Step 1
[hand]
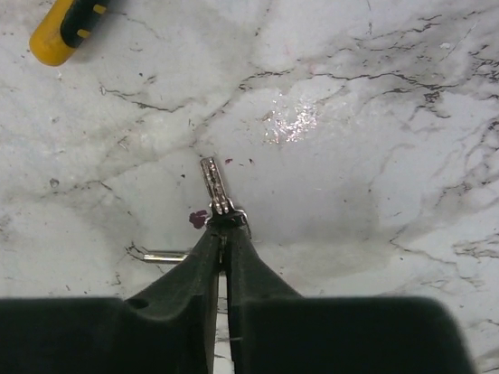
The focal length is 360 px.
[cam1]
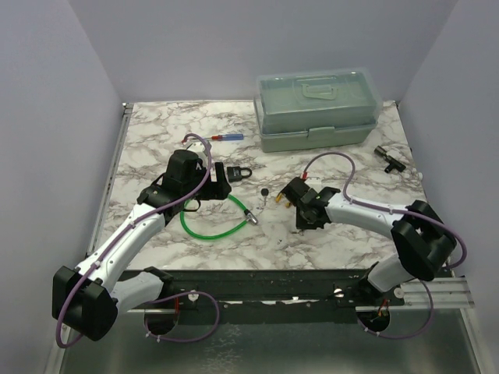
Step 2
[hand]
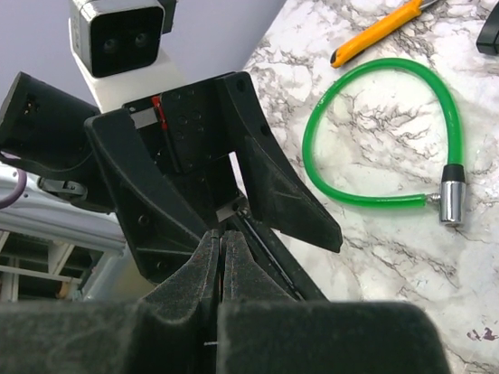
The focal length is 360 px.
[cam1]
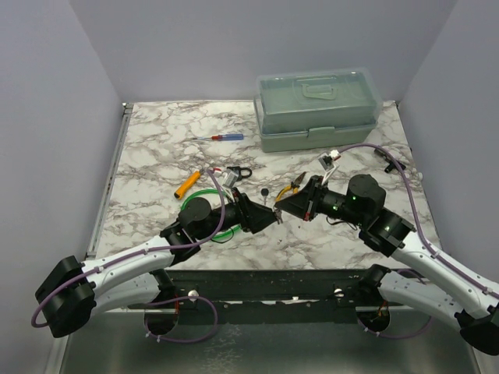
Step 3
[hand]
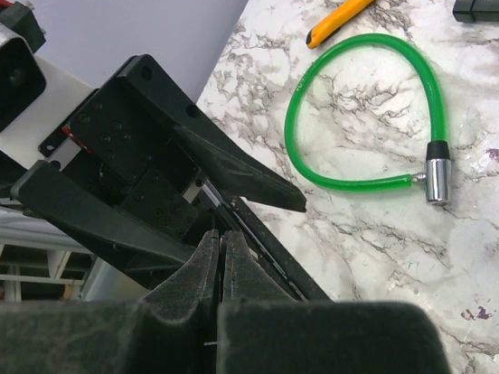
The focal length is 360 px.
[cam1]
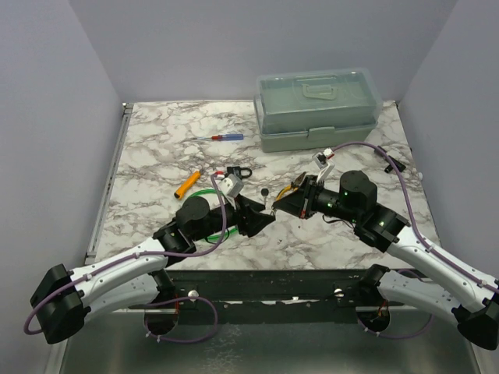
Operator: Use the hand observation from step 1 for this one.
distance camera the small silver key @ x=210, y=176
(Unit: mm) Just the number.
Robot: 145
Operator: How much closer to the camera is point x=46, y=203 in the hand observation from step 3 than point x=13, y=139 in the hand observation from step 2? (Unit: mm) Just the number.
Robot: 57
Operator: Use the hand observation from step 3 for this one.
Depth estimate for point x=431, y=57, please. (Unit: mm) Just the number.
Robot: 370
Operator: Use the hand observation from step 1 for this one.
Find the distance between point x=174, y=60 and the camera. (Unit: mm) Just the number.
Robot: 124
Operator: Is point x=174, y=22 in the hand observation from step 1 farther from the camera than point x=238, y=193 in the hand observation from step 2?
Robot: no
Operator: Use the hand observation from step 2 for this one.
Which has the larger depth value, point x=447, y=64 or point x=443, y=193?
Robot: point x=447, y=64
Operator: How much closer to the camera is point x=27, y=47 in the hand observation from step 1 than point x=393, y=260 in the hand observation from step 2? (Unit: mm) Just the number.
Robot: 251
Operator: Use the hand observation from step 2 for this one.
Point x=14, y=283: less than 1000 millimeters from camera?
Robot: no
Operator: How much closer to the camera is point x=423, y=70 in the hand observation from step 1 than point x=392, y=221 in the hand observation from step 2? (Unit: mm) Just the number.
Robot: 255
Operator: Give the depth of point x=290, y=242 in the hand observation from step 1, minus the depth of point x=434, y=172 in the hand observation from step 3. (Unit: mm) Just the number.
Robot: -159
